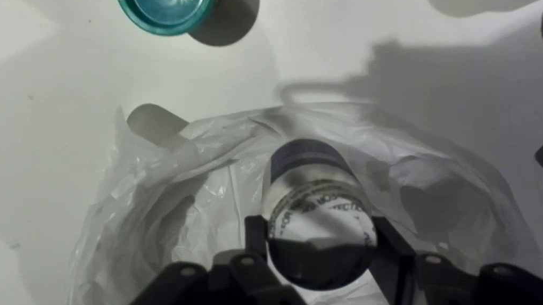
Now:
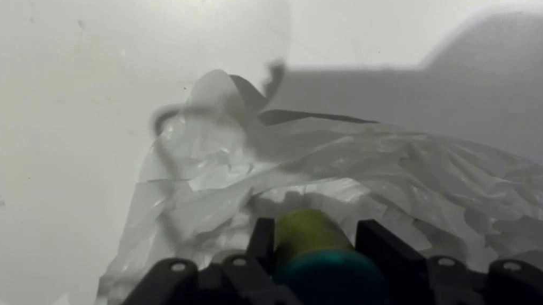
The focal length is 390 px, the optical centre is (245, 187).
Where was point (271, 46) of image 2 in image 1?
[166, 72]
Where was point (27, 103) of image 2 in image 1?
[14, 164]
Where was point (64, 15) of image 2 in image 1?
[18, 92]
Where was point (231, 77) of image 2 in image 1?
[145, 104]
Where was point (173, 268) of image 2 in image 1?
on the gripper
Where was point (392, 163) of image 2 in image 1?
[262, 140]
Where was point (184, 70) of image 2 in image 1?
[110, 109]
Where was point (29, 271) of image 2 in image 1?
[53, 295]
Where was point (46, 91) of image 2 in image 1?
[23, 151]
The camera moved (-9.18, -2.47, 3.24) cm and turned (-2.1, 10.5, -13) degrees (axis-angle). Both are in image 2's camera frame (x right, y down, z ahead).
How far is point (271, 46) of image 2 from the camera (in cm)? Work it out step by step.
Same point in image 1: (166, 72)
Lens distortion: small
Without the rotation = (166, 72) rotated by (2.1, -10.5, 13) degrees = (119, 26)
Parallax in x = 119 − 271 = -152 px
Pixels from centre = 119 − 245 = -126 px
Depth = (focal length × move right − pixels from centre × move ahead) / parallax = (390 × (-9.18) − (-126) × 3.24) / (-152) = (-3580.2 − (-408.24)) / (-152) = -3171.96 / (-152) = 20.9 cm
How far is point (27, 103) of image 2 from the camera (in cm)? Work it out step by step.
Same point in image 1: (14, 164)
Lens distortion: small
Without the rotation = (14, 164) rotated by (2.1, -10.5, 13) degrees = (-82, 78)
Parallax in x = -82 − 27 = -109 px
Pixels from centre = -82 − 245 = -327 px
Depth = (focal length × move right − pixels from centre × move ahead) / parallax = (390 × (-9.18) − (-327) × 3.24) / (-109) = (-3580.2 − (-1059.48)) / (-109) = -2520.72 / (-109) = 23.1 cm
